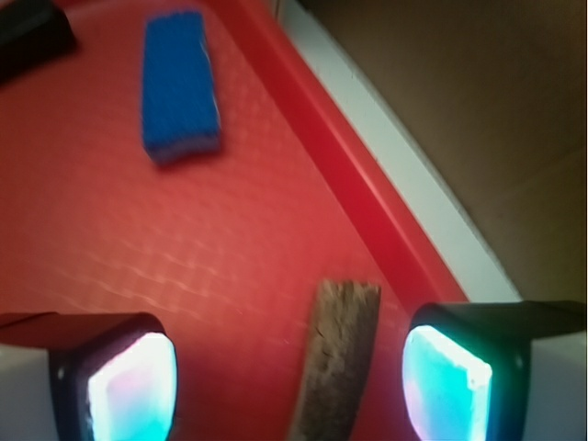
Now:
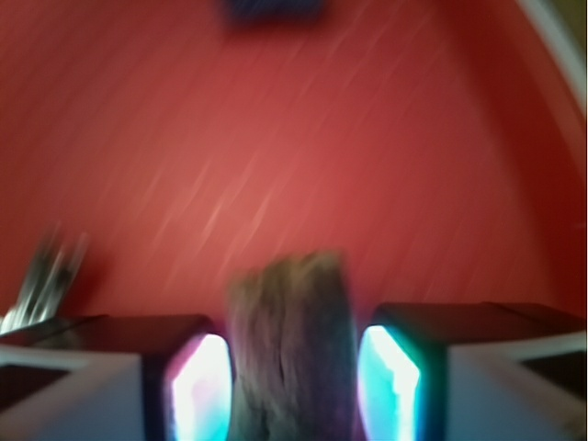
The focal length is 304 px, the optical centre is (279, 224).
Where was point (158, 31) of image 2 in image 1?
[115, 180]
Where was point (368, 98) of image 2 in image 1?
[260, 198]
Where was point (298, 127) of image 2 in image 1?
[220, 227]
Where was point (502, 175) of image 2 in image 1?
[350, 225]
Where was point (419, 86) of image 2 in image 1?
[289, 183]
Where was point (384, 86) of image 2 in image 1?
[268, 188]
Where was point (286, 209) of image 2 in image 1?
[224, 279]
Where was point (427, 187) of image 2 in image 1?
[306, 245]
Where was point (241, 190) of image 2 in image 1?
[194, 275]
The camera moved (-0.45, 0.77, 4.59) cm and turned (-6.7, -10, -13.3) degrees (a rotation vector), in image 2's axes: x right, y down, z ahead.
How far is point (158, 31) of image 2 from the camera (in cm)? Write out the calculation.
Same point in image 1: (115, 180)
Lens distortion: too large to triangulate
Estimated depth ≈ 7.6 cm
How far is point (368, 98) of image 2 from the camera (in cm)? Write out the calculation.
Same point in image 1: (260, 198)
Lens distortion: small
Corrected for the turn = (260, 198) rotated by (6.7, 10, 13.3) degrees = (324, 164)
Disparity in y = 164 − 98 = 66 px
Pixels from centre = 164 − 224 = -60 px
Depth = (focal length × move down − pixels from centre × move ahead) ÷ disparity = (304 × 0.77 − (-60) × 4.59) ÷ 66 = (234.08 − (-275.4)) ÷ 66 = 509.48 ÷ 66 = 7.7 cm
